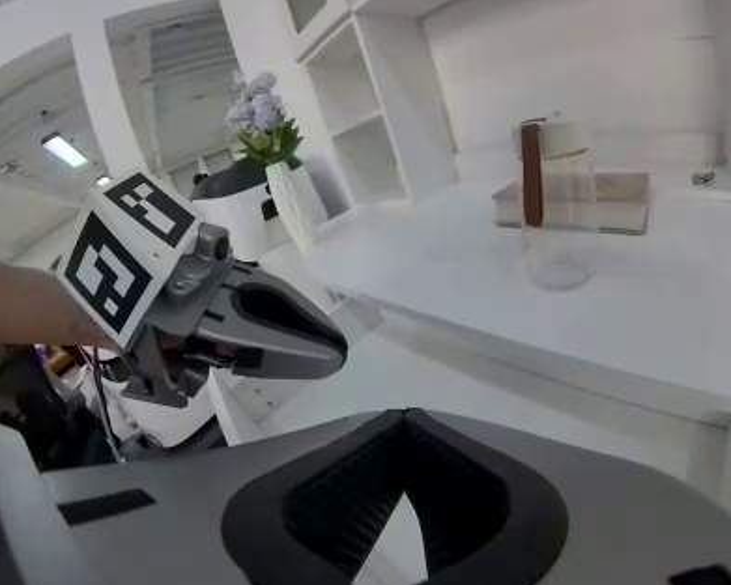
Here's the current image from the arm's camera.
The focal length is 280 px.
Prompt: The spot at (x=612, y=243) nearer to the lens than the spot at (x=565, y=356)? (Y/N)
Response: N

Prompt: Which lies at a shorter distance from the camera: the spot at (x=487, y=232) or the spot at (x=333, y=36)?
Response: The nearer one is the spot at (x=487, y=232).

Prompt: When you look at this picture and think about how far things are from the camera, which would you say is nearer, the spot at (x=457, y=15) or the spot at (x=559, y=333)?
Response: The nearer one is the spot at (x=559, y=333).

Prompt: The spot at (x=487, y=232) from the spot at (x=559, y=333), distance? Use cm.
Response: 25.1 centimetres

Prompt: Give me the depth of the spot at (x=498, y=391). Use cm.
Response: Roughly 31.8 centimetres.

